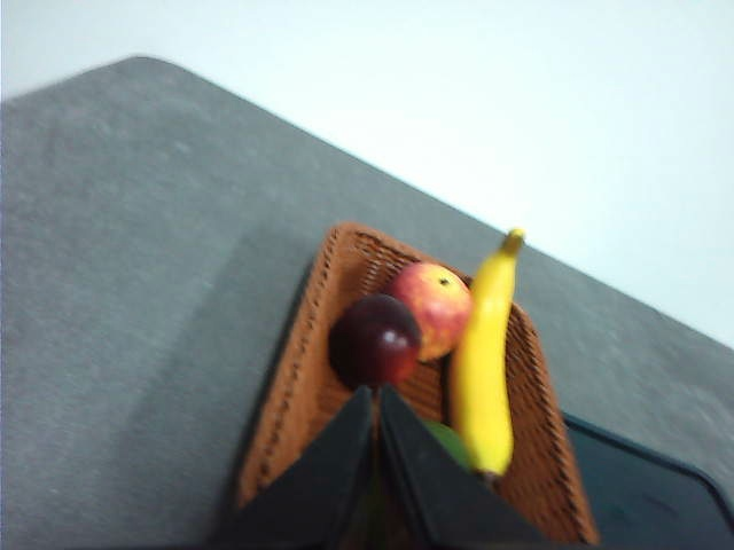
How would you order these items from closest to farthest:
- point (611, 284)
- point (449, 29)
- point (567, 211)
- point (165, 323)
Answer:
point (165, 323)
point (449, 29)
point (567, 211)
point (611, 284)

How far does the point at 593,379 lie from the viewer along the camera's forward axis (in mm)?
564

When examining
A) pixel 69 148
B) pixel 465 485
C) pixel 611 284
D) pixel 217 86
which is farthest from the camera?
pixel 611 284

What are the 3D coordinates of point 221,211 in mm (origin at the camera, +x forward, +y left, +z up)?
(465, 137, 57)

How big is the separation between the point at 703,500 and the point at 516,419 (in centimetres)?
25.4

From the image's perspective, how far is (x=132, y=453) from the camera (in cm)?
26.2

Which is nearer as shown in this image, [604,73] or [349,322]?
[349,322]

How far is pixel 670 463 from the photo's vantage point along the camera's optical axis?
50.2cm

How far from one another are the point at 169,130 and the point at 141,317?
0.278 meters

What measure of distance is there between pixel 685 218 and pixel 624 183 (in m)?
0.113

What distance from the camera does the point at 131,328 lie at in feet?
1.048

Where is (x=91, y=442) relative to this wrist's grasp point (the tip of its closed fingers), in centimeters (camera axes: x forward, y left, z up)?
(13.4, 14.0, -5.3)

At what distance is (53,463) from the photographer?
241 mm

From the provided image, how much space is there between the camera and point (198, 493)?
26.3 cm

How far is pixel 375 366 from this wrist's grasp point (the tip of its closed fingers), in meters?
0.217

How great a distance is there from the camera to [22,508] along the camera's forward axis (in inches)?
8.70

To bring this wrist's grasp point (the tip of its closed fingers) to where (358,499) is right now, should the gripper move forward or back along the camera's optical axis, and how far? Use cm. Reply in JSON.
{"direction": "back", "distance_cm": 2.7}

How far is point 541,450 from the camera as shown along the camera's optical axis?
34.3 cm

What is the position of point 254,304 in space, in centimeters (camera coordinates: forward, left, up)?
(38.9, 9.1, -2.1)

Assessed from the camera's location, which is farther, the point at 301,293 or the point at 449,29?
the point at 449,29

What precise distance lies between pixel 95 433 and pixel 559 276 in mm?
649

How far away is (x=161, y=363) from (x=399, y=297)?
168 millimetres

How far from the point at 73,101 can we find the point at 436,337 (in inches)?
15.76

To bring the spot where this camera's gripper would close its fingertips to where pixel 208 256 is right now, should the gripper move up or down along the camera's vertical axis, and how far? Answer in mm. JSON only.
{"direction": "up", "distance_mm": 45}

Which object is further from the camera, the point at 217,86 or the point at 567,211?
the point at 567,211

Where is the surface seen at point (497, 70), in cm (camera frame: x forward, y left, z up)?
(65.4, -15.2, 25.7)

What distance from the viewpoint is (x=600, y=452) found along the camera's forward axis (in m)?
0.466
